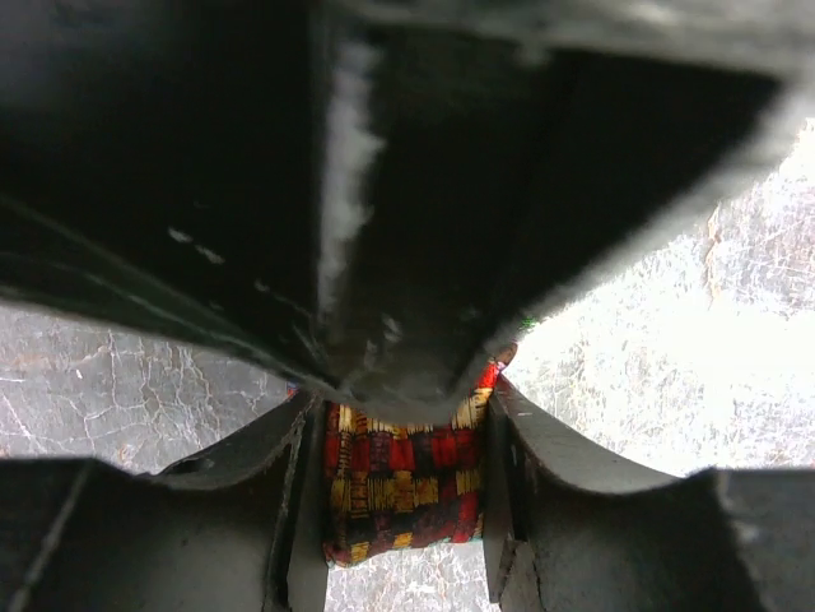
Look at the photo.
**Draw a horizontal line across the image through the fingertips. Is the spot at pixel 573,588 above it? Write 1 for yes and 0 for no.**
0

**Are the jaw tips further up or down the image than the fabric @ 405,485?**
up

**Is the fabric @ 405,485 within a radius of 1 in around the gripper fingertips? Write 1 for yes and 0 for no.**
0

